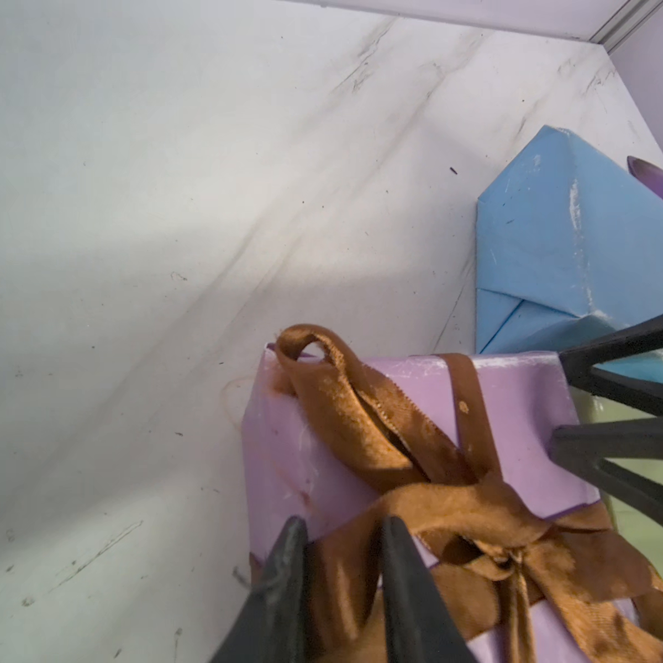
Operator: If a perception system reported the brown ribbon at (512, 558)'s side relative to the gripper in the camera view with left and right swapped by a bug, which side would it report, right or left?
Options: right | left
Robot: left
Operator: In the camera's view, which way, left or right, should the brown ribbon at (512, 558) be pushed to move it away from the gripper?
Options: right | left
Robot: right
